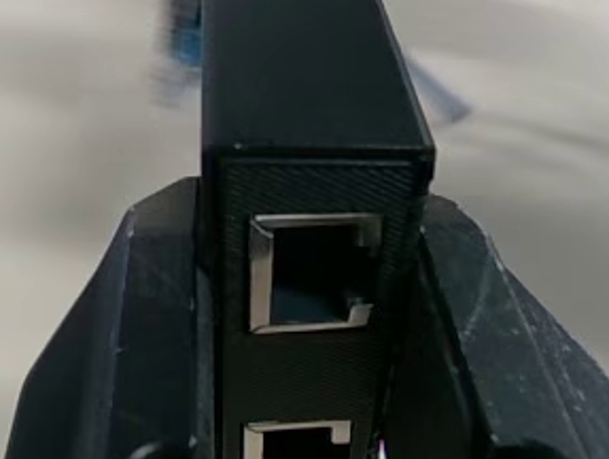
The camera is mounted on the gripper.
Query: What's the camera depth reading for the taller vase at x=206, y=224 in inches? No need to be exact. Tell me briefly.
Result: No taller vase in view, so I can't say.
